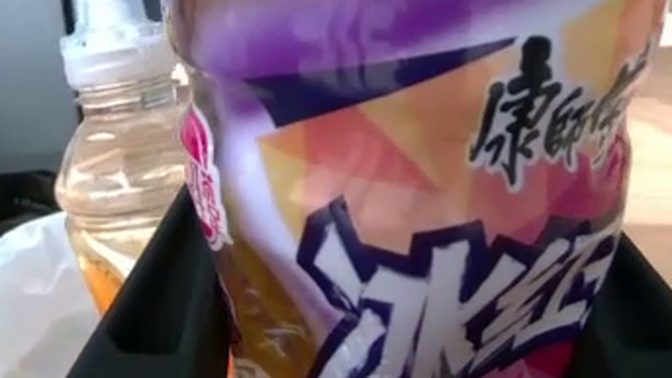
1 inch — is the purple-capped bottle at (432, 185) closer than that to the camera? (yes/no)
no
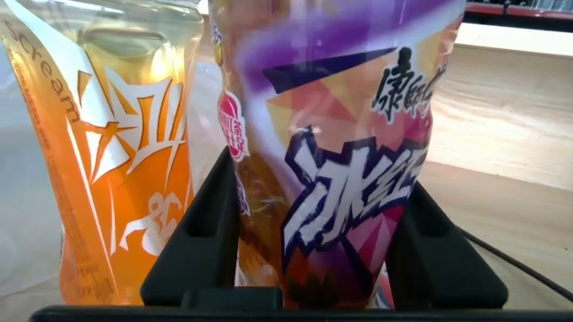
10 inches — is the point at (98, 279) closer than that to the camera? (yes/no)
yes
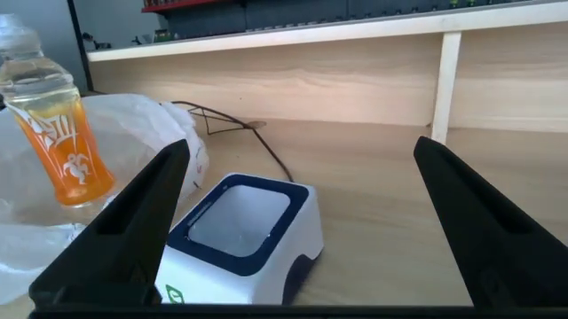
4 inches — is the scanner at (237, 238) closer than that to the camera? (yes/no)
no
